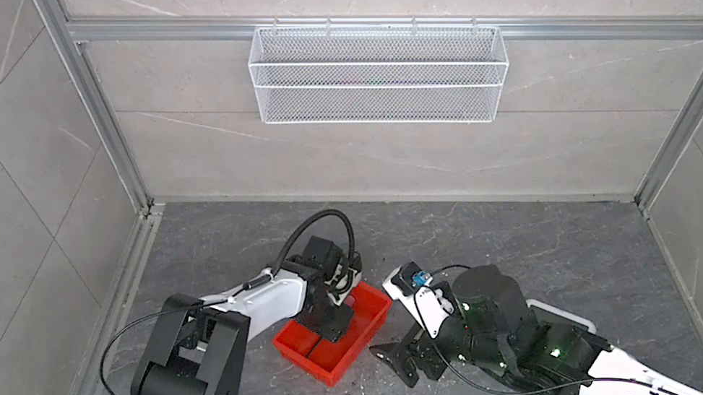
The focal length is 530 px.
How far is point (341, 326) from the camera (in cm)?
90.2
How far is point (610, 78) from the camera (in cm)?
103.5
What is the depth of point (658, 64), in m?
1.013
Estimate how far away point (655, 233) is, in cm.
124.3
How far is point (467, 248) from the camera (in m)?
1.150
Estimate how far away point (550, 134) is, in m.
1.131
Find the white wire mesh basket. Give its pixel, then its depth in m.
(290, 79), 0.907 m
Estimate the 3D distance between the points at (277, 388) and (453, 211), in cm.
56.3
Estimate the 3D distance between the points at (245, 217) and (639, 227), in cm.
90.2
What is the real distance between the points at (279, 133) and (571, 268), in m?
0.686
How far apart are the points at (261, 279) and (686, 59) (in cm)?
91.1
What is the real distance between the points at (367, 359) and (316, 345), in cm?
9.8
